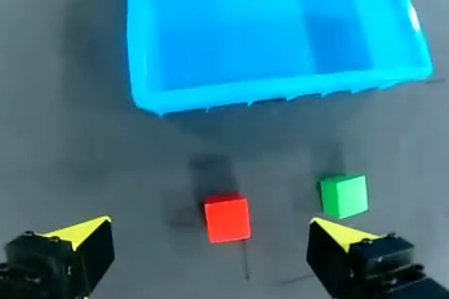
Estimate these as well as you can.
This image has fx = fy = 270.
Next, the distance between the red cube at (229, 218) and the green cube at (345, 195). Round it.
9cm
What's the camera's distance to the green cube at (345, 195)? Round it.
19cm
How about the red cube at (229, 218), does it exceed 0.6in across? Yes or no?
yes
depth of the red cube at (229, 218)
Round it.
18cm
